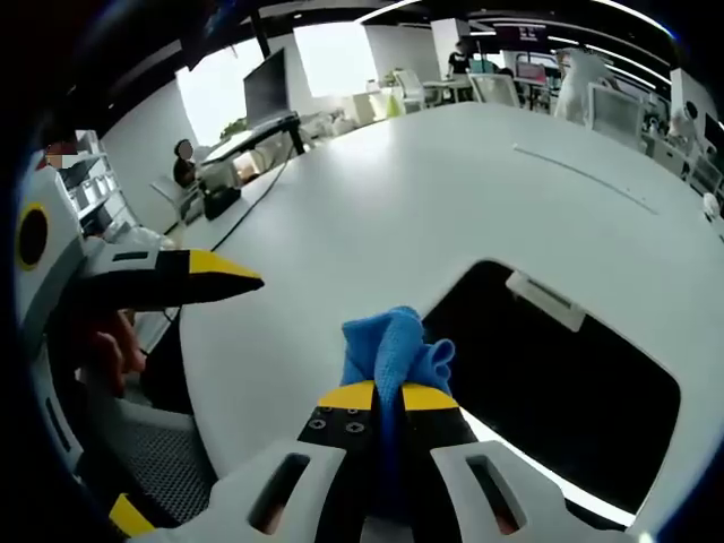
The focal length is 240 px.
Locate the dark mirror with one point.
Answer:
(567,386)

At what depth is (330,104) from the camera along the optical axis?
3.843m

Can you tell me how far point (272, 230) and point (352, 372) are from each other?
241mm

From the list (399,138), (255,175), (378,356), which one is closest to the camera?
(378,356)

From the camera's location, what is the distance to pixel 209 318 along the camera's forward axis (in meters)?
0.205

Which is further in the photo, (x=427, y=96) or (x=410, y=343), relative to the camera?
(x=427, y=96)

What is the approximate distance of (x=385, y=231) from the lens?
0.234 m

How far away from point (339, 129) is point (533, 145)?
4416mm

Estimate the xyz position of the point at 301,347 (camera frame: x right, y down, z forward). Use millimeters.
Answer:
(-56, 52, 163)

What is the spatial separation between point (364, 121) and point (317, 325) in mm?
4681

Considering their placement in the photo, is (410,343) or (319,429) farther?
(410,343)

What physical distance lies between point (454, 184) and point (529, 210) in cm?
10.1

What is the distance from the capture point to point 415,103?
2760 mm

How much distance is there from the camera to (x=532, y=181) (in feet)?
0.834

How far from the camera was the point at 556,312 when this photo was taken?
0.130 meters

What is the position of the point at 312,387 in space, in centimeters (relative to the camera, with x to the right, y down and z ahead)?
(-4.2, 7.2, 14.0)

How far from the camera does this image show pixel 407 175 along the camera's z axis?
1.026 feet

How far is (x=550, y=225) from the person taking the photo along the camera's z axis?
0.632 feet
